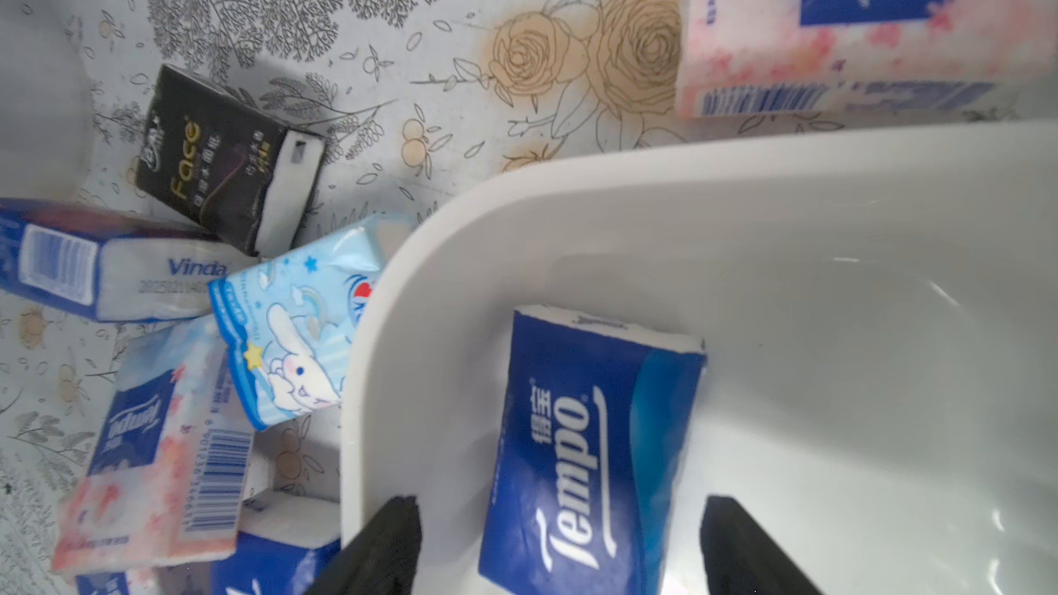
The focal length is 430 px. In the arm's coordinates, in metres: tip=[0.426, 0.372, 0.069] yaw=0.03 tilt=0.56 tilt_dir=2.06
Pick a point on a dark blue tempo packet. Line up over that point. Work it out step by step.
Dark blue tempo packet: at (602, 380)
Spot straight below the gripper: (576, 494)
Error right in the picture ≈ 0.007 m
Error up in the picture ≈ 0.027 m
Picture right, in the arm's axes = (cos(yaw), sin(yaw)) = (cos(0.03), sin(0.03)) = (1.000, 0.030)
Picture up, in the arm's axes = (-sin(yaw), cos(yaw)) = (-0.030, 1.000)
Move = error right * picture right + error up * picture up = 0.007 * (1.000, 0.030) + 0.027 * (-0.030, 1.000) = (0.006, 0.027) m
Target = tip + move = (0.426, 0.372) + (0.006, 0.027) = (0.432, 0.399) m
Length of the move = sqrt(0.006^2 + 0.027^2) = 0.028 m
Lined up already (within 0.02 m)? 0.028 >= 0.02, so no
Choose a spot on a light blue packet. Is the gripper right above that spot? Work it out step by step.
Light blue packet: at (287, 306)
Spot straight below the gripper: (576, 494)
Error right in the picture ≈ -0.096 m
Error up in the picture ≈ 0.042 m
Picture right, in the arm's axes = (cos(yaw), sin(yaw)) = (cos(0.03), sin(0.03)) = (1.000, 0.030)
Picture up, in the arm's axes = (-sin(yaw), cos(yaw)) = (-0.030, 1.000)
Move = error right * picture right + error up * picture up = -0.096 * (1.000, 0.030) + 0.042 * (-0.030, 1.000) = (-0.097, 0.039) m
Target = tip + move = (0.426, 0.372) + (-0.097, 0.039) = (0.329, 0.411) m
Length of the move = sqrt((-0.097)^2 + 0.039^2) = 0.105 m
Lined up (within 0.02 m)? 0.105 >= 0.02, so no
